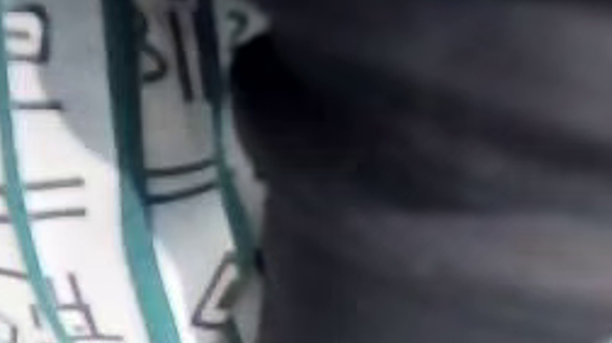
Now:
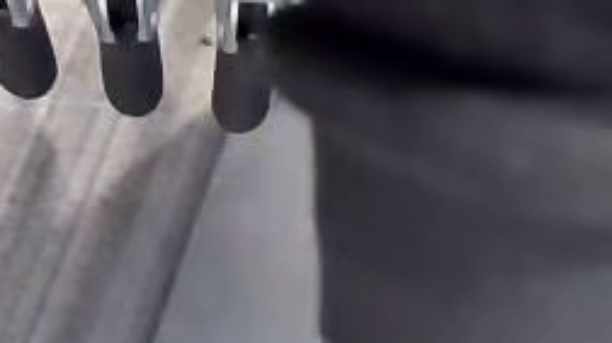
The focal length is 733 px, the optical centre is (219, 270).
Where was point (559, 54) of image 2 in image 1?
on the gripper
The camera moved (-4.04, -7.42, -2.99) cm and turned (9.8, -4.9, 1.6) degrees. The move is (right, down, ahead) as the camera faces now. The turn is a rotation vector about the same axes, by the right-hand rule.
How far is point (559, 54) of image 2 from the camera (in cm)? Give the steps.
Match in image 1: it moves with the camera, so can't triangulate
Estimated depth ≈ 5.4 cm
